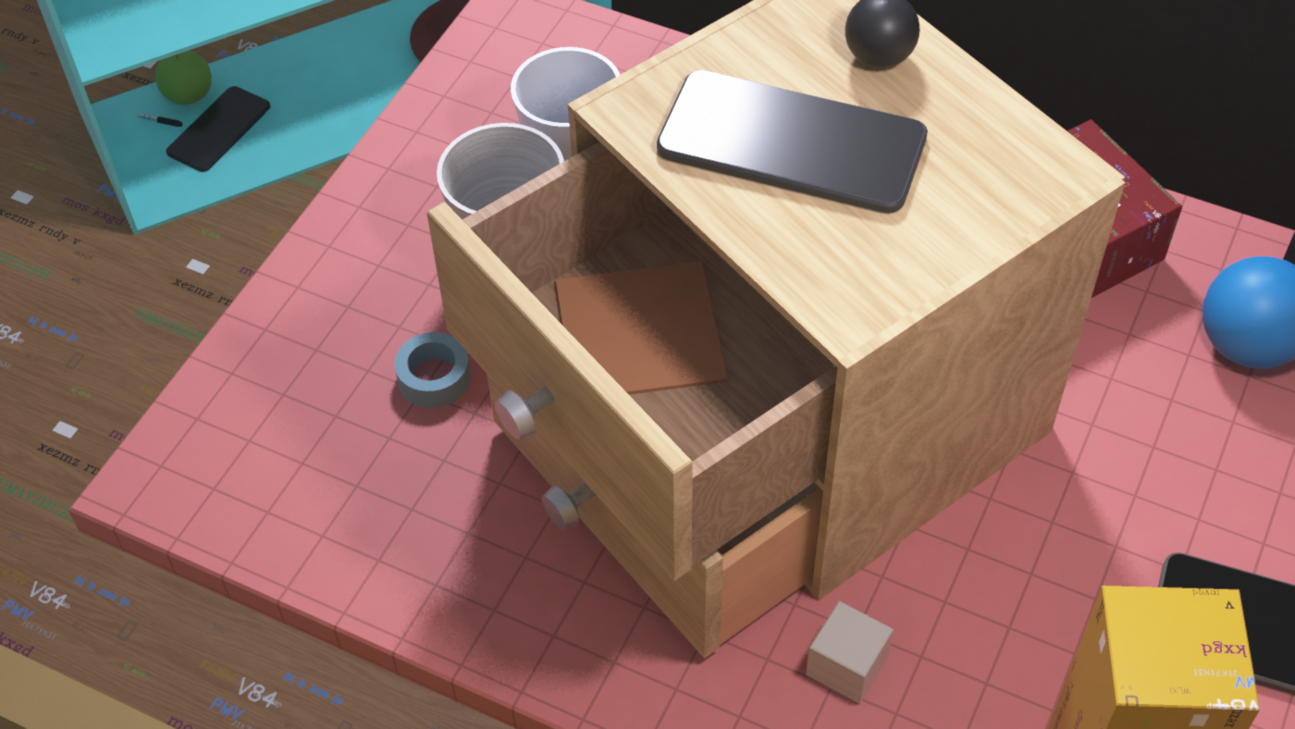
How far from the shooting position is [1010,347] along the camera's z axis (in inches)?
40.66

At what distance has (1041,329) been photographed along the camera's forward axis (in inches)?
41.16

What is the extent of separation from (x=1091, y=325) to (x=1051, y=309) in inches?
8.14

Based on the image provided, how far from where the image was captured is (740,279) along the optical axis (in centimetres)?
109.4

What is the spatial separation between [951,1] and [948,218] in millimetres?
641

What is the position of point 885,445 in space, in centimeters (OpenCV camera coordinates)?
(13.4, 4.6, 101.0)

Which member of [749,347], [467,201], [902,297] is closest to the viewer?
[902,297]

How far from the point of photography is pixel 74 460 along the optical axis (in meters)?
2.24

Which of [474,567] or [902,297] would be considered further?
[474,567]

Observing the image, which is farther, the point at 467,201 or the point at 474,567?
the point at 467,201

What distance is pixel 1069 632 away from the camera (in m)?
1.09

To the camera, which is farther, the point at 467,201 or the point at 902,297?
the point at 467,201

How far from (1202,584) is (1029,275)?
0.25m

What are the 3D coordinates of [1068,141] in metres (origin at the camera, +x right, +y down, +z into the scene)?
(0.236, -0.125, 1.001)

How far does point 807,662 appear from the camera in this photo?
106.1 centimetres

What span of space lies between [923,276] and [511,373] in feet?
0.79

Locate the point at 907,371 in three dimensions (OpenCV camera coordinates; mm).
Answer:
(140, 4, 961)

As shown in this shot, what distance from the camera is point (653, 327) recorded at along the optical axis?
1069mm

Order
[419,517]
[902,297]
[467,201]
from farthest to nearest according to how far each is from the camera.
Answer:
[467,201] > [419,517] > [902,297]

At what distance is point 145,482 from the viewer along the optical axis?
1165 mm

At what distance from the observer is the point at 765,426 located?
925 mm

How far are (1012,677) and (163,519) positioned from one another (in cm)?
54.2

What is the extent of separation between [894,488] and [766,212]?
19.7 centimetres
